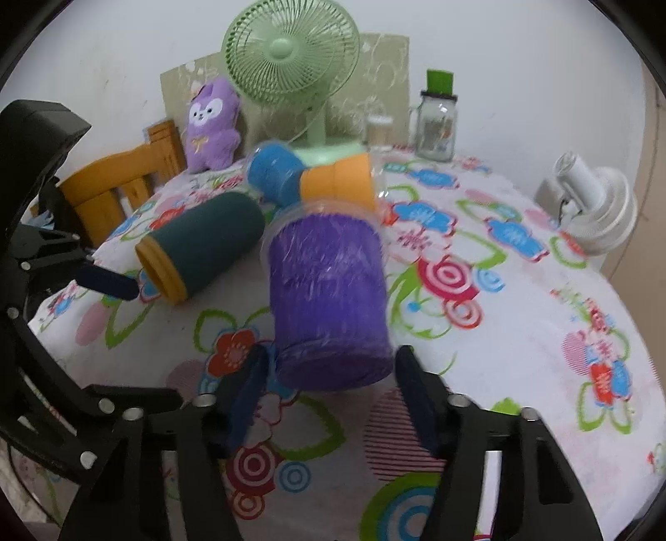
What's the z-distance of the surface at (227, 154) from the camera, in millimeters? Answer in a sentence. The camera sees the surface at (227, 154) at a depth of 470 millimeters.
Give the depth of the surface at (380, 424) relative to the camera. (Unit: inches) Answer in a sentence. The surface at (380, 424) appears at a camera distance of 4.6 inches.
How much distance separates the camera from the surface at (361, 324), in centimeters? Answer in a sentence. Seen from the camera, the surface at (361, 324) lies at a depth of 10.1 centimeters.
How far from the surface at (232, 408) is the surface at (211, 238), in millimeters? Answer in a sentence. The actual distance between the surface at (211, 238) and the surface at (232, 408) is close to 149 millimeters.
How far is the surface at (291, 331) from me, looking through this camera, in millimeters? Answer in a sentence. Looking through the camera, the surface at (291, 331) is about 102 millimeters away.
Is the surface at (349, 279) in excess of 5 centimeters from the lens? Yes
